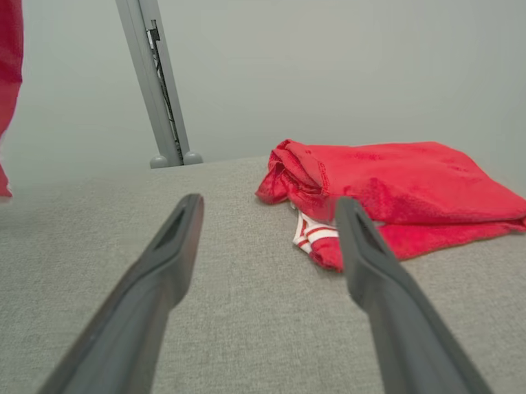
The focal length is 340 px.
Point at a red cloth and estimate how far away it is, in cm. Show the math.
Location: (425, 192)
Endpoints: (282, 143), (500, 235)
Span in pixels = √((500 - 282)² + (235 - 143)²) = 237 px
Physical span ≈ 21.2 cm
Distance = focal length · physical span / span in pixels = 340 · 21.2 / 237 = 30.4 cm
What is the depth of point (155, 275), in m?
0.075
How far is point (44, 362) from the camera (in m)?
0.201
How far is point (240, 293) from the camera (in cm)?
23.6
